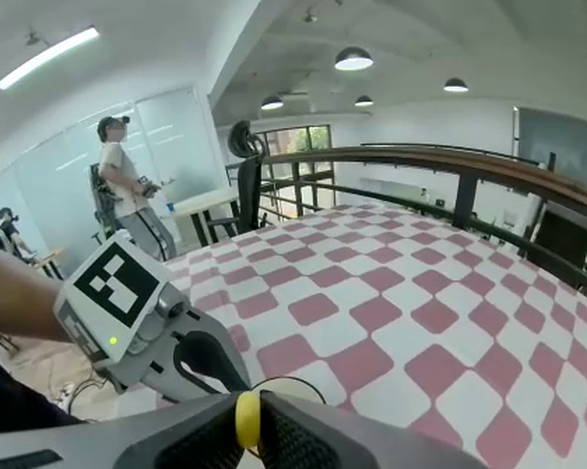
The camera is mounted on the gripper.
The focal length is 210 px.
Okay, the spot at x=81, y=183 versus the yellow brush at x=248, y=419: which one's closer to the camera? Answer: the yellow brush at x=248, y=419
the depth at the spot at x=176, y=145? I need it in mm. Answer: ~2733 millimetres
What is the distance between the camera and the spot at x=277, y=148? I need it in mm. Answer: ~5439 millimetres
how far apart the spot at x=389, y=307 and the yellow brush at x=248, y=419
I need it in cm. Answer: ~35.2 centimetres
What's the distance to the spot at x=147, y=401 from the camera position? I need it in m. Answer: ~0.199 metres
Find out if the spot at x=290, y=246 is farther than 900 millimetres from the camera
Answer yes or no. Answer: no
